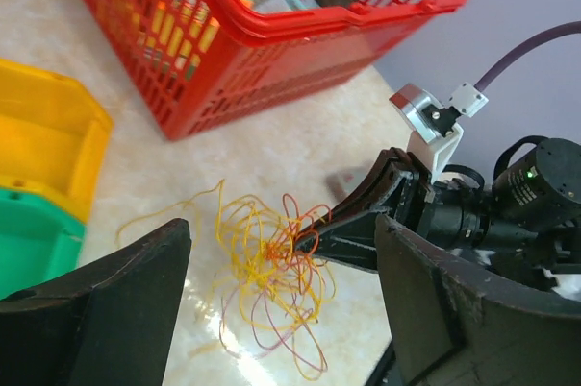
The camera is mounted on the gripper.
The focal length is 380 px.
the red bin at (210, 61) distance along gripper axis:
0.201 m
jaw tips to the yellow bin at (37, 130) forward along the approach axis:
0.202 m
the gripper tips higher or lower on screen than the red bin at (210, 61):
Lower
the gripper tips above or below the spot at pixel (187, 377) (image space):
Above
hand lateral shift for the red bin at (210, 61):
0.061 m left
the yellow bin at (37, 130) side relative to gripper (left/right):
Left
